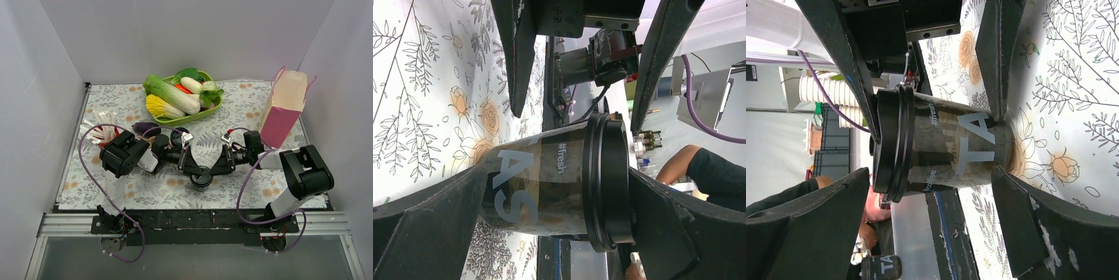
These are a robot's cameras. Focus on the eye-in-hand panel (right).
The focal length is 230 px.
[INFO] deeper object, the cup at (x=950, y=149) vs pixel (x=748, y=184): pixel (x=748, y=184)
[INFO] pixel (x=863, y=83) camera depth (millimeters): 149
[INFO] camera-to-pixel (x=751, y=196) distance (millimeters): 2291
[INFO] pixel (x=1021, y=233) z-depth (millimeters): 99
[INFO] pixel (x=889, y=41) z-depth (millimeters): 184
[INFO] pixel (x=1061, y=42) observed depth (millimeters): 145
